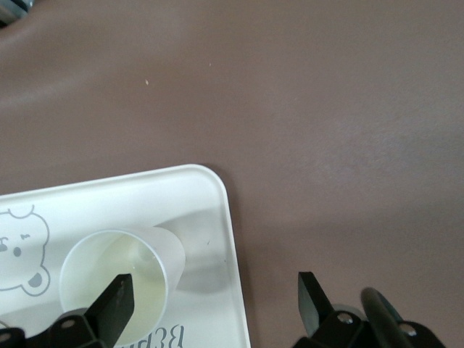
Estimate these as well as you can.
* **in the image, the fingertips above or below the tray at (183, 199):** below
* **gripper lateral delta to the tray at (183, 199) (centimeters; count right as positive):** -3.6
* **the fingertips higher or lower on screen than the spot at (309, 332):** higher
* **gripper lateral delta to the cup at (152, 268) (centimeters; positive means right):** -6.6
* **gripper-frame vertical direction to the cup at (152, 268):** down
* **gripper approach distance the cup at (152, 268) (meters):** 0.099
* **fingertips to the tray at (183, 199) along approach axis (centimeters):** 10.7
